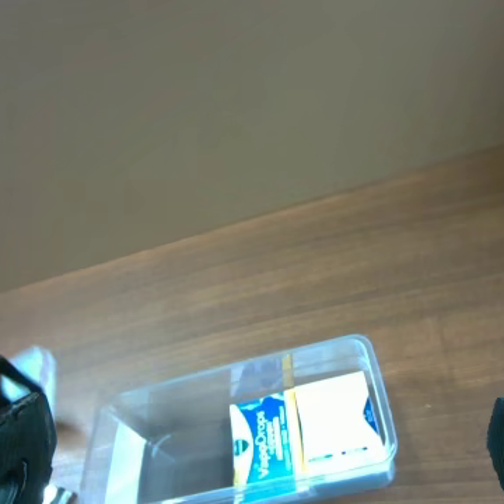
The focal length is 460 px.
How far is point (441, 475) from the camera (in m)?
0.445
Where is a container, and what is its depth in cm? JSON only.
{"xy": [161, 452], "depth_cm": 55.9}
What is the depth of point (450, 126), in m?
0.704
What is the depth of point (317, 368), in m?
0.515
